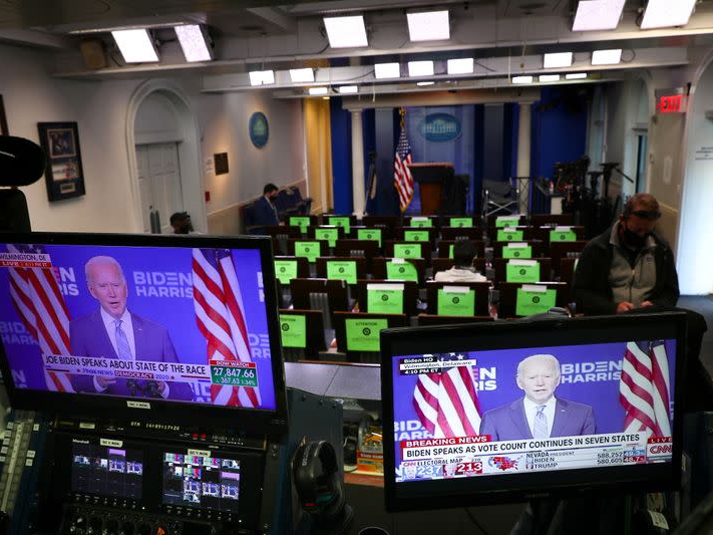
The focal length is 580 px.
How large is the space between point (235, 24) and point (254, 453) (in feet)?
16.5

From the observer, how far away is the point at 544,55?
7.79 metres

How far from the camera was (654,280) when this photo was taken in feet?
11.4

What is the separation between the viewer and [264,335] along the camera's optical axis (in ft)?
4.24

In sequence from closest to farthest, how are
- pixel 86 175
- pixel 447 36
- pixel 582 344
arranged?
pixel 582 344 < pixel 447 36 < pixel 86 175

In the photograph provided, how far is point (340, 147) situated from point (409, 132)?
7.09 ft

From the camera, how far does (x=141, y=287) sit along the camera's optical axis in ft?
4.41

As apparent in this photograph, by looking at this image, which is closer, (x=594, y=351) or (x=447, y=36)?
(x=594, y=351)

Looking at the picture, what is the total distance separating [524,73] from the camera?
866 cm

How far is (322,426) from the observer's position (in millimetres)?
1532

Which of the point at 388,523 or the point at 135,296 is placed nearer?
the point at 135,296

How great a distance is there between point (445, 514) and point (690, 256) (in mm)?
7694

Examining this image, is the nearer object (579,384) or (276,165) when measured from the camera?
(579,384)

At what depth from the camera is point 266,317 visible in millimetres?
1274

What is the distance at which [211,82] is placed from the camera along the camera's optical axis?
32.2ft

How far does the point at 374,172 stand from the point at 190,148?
633 cm

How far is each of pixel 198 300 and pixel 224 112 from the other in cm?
1044

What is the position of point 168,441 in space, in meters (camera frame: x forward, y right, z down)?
(1.46, -0.47, 0.44)

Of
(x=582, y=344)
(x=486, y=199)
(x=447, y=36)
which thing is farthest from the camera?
(x=486, y=199)

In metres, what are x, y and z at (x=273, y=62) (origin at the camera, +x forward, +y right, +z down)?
(6.05, -0.87, -2.14)

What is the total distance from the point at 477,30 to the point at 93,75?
4.33 metres

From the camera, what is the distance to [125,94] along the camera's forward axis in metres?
7.95

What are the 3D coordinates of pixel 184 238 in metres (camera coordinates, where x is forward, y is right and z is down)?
(1.28, -0.38, -0.06)
